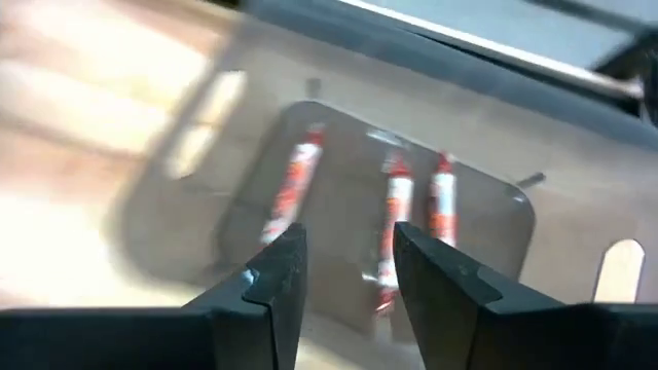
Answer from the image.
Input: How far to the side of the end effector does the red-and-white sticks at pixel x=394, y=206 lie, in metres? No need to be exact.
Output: Right: 0.03 metres.
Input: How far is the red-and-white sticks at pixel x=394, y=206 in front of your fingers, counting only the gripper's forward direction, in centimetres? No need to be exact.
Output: 9 centimetres.
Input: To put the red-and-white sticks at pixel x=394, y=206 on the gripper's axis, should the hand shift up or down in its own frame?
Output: Down.
